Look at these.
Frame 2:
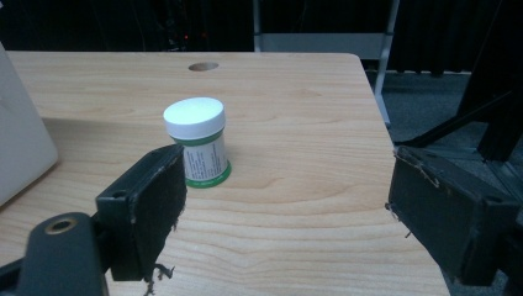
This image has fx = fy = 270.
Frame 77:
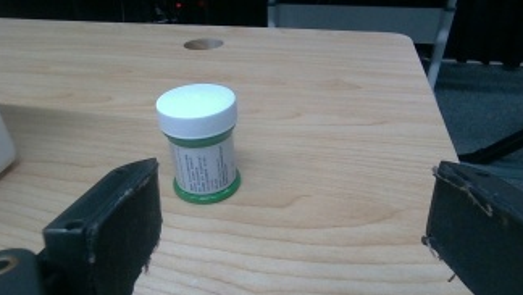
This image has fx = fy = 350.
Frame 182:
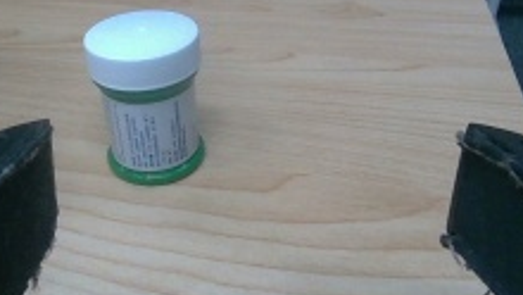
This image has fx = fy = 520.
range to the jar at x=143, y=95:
16.9 cm
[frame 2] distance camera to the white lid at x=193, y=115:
17.2 cm
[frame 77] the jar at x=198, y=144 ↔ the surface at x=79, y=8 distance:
182.4 cm
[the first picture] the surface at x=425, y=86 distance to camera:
177.0 cm
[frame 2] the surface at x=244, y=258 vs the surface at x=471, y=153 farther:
the surface at x=471, y=153
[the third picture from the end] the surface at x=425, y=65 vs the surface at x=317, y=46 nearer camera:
the surface at x=317, y=46
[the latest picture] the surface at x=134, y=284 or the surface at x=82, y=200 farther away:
the surface at x=82, y=200
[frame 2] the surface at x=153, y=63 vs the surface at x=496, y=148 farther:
the surface at x=496, y=148
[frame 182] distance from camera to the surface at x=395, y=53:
27.7 cm
